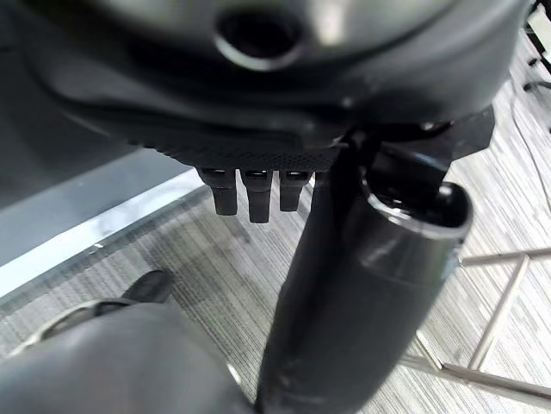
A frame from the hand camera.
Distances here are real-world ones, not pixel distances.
### Estimate the distance that separates the point at <125, 247> and the point at <15, 250>. Roughly is fine.
Approx. 20 centimeters

### Which has the lower depth value, the point at <330, 396> or the point at <125, 247>?
The point at <330, 396>

### Q: distance between the point at <107, 215> and the point at <460, 297>? Roughly is fine.
Approx. 111 centimeters

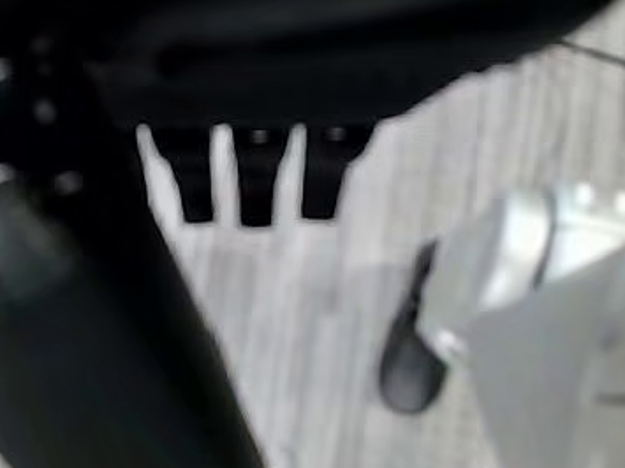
### Estimate the distance that separates the point at <303, 444> and the point at <338, 108>. Roughly is fine.
Approx. 60 centimeters

### Which has the lower depth value, the point at <518, 248> or the point at <118, 461>?
The point at <118, 461>

### Q: distance between the point at <518, 248> and the point at <118, 461>? Roughly is fine.
Approx. 27 centimeters

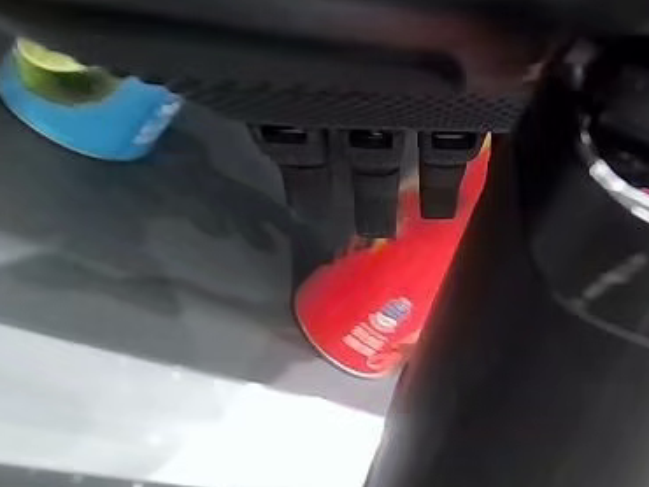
### Estimate the distance that separates the point at <55, 389> and the point at <399, 88>. Roughly is fine.
Approx. 18 centimeters

### Which has the lower depth value, the point at <118, 151> or the point at <55, 389>?
The point at <55, 389>

### Q: distance between the point at <118, 151> and the point at <595, 46>? Roughly is fine.
Approx. 24 centimeters

